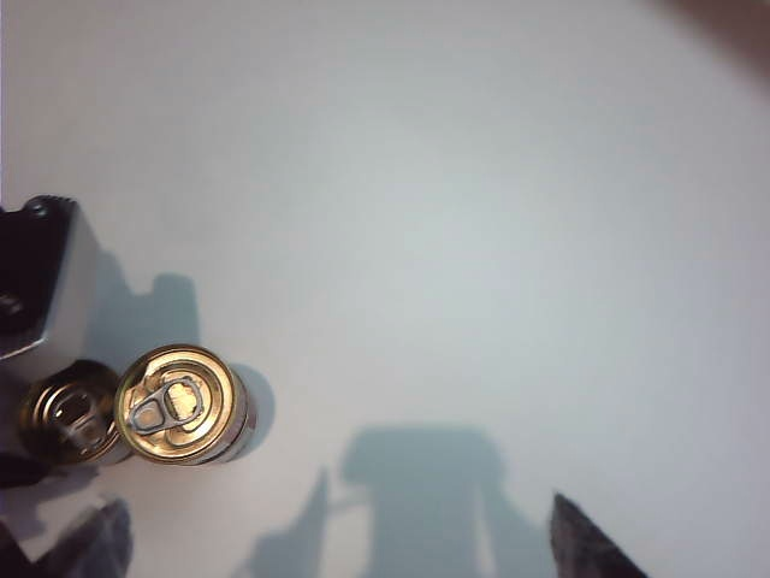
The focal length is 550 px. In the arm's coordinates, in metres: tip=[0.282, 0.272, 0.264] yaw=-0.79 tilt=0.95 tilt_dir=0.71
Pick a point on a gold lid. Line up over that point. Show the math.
Gold lid: at (177, 396)
Where the gripper would land: (336, 510)
Gap right in the picture ≈ -0.076 m
Gap up in the picture ≈ 0.047 m
Picture right, in the arm's axes = (cos(yaw), sin(yaw)) = (cos(-0.79), sin(-0.79)) = (0.704, -0.710)
Picture up, in the arm's axes = (-sin(yaw), cos(yaw)) = (0.710, 0.704)
Move = gap right × picture right + gap up × picture up = -0.076 × (0.704, -0.710) + 0.047 × (0.710, 0.704) = (-0.020, 0.087) m
Target = tip + move = (0.282, 0.272) + (-0.020, 0.087) = (0.262, 0.359) m
Length of the move = √((-0.020)² + 0.087²) = 0.089 m
Lined up before the move (within 0.02 m)? 0.089 ≥ 0.02, so no
